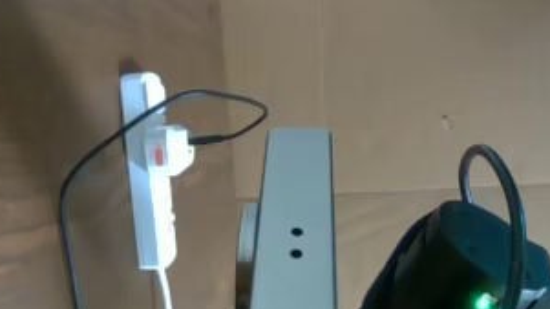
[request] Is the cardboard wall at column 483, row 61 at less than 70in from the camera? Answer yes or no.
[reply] yes
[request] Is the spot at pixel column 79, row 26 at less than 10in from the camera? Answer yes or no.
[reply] no
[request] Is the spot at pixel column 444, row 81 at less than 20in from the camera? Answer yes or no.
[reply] no
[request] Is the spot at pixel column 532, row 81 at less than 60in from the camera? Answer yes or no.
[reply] yes
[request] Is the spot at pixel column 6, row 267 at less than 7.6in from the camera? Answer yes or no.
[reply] no
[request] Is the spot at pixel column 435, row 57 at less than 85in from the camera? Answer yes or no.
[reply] yes
